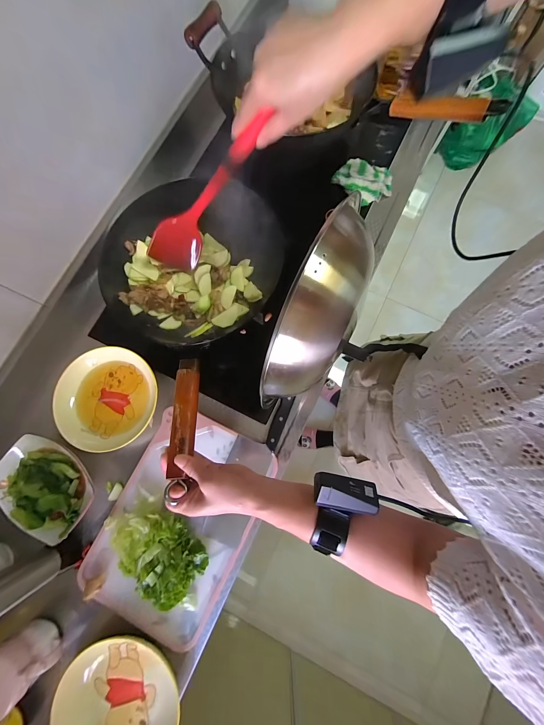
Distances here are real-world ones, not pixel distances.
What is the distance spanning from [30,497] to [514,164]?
2.332m

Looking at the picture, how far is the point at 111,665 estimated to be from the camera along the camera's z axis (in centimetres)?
45.8

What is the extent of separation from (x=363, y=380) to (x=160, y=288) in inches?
17.90

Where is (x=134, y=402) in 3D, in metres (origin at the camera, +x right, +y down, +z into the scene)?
(-0.281, 0.083, 0.543)

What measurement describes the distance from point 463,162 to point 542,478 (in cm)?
189.4

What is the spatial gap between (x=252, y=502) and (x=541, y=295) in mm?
324

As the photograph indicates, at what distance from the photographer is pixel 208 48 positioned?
25.51 inches

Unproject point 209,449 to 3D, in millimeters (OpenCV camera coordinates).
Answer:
(-122, 170, 518)

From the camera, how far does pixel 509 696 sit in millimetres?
194

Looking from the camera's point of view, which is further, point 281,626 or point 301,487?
point 281,626

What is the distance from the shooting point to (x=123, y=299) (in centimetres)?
47.1

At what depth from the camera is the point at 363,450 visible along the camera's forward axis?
0.554 metres

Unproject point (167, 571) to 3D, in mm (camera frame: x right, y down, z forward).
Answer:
(-178, 356, 451)

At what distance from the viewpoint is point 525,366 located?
0.205 meters

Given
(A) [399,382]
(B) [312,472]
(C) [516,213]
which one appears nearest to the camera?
(A) [399,382]

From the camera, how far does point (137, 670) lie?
46.1 centimetres

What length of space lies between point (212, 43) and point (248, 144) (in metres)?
0.631

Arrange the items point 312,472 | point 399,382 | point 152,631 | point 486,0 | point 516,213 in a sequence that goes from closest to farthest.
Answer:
point 486,0 → point 399,382 → point 152,631 → point 312,472 → point 516,213

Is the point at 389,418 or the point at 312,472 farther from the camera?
the point at 312,472

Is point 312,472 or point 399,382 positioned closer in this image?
point 399,382

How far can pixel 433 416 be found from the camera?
0.285 metres

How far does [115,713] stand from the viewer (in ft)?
1.408

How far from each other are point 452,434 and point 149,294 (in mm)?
491
